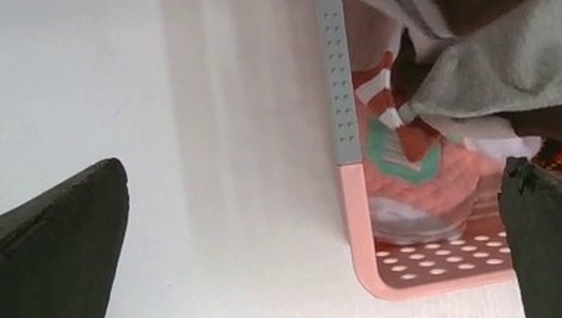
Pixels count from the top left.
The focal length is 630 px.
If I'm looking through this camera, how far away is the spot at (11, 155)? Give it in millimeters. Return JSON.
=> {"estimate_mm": 351}
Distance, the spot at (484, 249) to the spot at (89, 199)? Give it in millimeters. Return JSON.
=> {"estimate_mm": 260}
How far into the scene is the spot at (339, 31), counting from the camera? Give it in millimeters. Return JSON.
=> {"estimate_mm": 286}
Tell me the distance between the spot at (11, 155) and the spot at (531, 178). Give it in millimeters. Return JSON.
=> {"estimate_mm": 298}
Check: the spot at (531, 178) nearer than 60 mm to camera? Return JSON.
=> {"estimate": false}
